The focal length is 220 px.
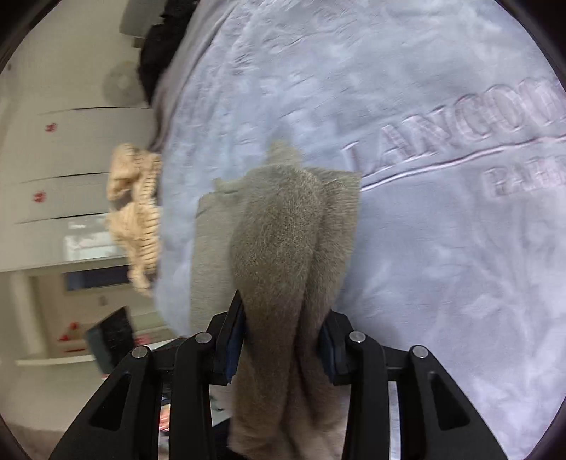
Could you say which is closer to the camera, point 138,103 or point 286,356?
point 286,356

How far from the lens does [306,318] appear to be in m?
0.090

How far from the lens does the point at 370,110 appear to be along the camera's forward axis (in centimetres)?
12.2

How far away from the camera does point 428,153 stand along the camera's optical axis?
9.8 centimetres

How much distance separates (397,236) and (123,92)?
2.282m

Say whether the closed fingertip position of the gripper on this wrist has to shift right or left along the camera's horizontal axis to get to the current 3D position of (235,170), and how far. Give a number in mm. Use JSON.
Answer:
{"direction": "left", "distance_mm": 55}

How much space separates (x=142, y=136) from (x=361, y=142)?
204.6cm

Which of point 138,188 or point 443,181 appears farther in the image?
point 138,188

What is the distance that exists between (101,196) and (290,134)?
6.307 ft

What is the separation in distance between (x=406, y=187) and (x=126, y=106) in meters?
2.217

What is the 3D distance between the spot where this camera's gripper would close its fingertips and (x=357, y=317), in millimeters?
54

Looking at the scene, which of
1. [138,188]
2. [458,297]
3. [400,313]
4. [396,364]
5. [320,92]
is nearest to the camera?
[396,364]

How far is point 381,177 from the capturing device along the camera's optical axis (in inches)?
4.95

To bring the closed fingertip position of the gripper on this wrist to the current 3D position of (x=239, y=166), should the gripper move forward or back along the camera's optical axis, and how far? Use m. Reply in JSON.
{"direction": "forward", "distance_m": 0.120}

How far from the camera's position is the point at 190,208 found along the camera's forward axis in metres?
0.389

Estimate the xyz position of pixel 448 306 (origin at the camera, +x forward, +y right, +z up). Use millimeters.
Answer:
(90, 95, -37)

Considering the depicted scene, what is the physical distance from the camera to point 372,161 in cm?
12.9

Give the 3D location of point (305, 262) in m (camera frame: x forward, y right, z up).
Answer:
(0.092, 0.012, -0.009)

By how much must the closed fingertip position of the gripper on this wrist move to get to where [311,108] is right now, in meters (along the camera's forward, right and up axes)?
(0.029, 0.028, 0.149)

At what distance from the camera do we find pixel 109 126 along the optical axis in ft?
4.152

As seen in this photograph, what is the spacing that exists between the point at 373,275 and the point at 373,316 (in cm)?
2.6

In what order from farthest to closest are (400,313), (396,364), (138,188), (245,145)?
(138,188) > (245,145) > (400,313) > (396,364)

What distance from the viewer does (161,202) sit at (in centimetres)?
58.3

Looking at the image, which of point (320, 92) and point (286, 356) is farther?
point (320, 92)

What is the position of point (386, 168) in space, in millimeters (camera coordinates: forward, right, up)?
(122, 70, 46)

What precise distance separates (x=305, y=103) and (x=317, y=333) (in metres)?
0.177

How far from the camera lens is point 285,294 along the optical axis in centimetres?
9.1
